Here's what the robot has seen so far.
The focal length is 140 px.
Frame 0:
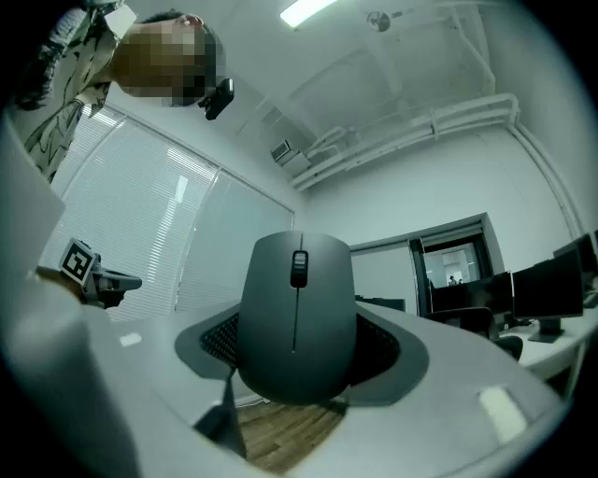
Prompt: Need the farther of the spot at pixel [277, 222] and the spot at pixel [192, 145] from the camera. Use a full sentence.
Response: Of the spot at pixel [277, 222] and the spot at pixel [192, 145], the camera is farther from the spot at pixel [277, 222].

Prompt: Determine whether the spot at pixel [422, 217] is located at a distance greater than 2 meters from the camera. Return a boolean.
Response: false

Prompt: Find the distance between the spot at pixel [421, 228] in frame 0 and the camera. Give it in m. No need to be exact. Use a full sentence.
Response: The camera is separated from the spot at pixel [421, 228] in frame 0 by 1.09 meters.

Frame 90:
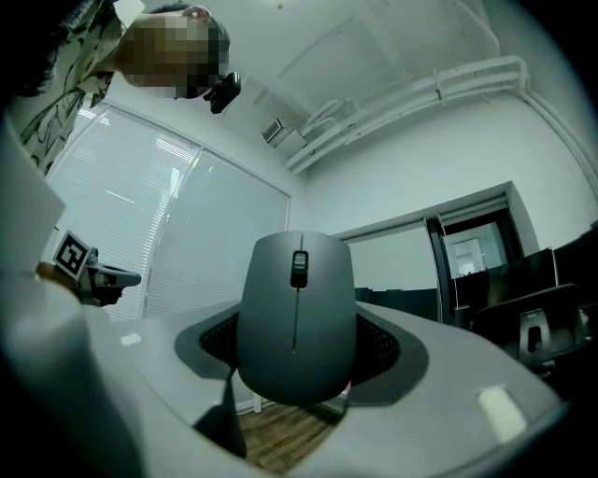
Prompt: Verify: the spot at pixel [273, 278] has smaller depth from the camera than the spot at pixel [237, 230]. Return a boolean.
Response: true

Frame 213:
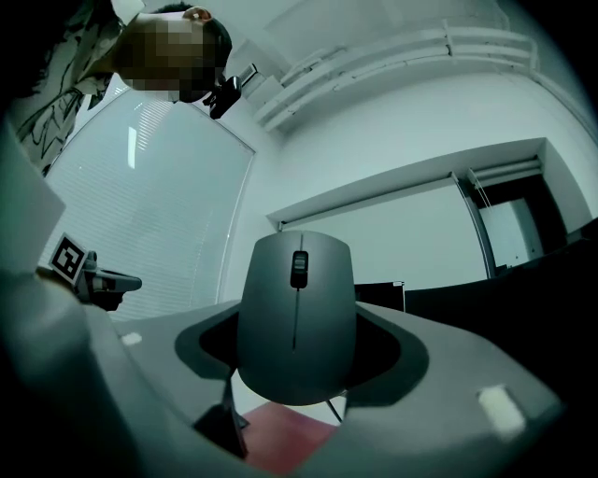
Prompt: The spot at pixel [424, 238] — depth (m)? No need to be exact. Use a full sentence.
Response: The distance between the lens and the spot at pixel [424, 238] is 0.56 meters.

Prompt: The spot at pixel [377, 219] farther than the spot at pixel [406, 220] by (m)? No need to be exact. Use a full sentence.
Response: The additional distance from the camera to the spot at pixel [377, 219], beyond the spot at pixel [406, 220], is 0.10 meters.

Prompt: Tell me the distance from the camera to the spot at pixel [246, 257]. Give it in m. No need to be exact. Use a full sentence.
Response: In this image, the depth of the spot at pixel [246, 257] is roughly 0.93 meters.

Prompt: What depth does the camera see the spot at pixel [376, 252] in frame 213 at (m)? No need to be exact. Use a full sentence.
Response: The spot at pixel [376, 252] in frame 213 has a depth from the camera of 0.69 meters.

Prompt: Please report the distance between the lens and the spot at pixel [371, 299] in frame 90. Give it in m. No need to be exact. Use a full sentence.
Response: From the lens, the spot at pixel [371, 299] in frame 90 is about 0.78 meters away.

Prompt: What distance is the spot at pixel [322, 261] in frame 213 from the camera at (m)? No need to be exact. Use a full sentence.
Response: The spot at pixel [322, 261] in frame 213 is at a depth of 0.09 meters.

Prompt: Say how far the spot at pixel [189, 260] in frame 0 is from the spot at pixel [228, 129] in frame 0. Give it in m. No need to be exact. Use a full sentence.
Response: The segment joining the spot at pixel [189, 260] in frame 0 and the spot at pixel [228, 129] in frame 0 has a length of 1.61 meters.

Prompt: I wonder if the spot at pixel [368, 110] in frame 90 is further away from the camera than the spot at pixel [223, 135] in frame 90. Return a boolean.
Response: false

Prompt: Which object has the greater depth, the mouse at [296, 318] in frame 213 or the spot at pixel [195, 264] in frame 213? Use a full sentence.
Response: Given the mouse at [296, 318] in frame 213 and the spot at pixel [195, 264] in frame 213, the farther one from the lens is the spot at pixel [195, 264] in frame 213.

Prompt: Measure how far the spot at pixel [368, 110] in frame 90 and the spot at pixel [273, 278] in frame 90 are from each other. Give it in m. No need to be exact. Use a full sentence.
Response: From the spot at pixel [368, 110] in frame 90 to the spot at pixel [273, 278] in frame 90 it is 1.71 meters.

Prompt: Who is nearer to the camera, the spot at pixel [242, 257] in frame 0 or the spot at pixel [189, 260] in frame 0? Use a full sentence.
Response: Of the spot at pixel [242, 257] in frame 0 and the spot at pixel [189, 260] in frame 0, the camera is closer to the spot at pixel [189, 260] in frame 0.

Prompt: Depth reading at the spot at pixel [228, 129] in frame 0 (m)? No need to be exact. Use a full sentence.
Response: Along the camera's viewing axis, the spot at pixel [228, 129] in frame 0 is 1.43 meters out.

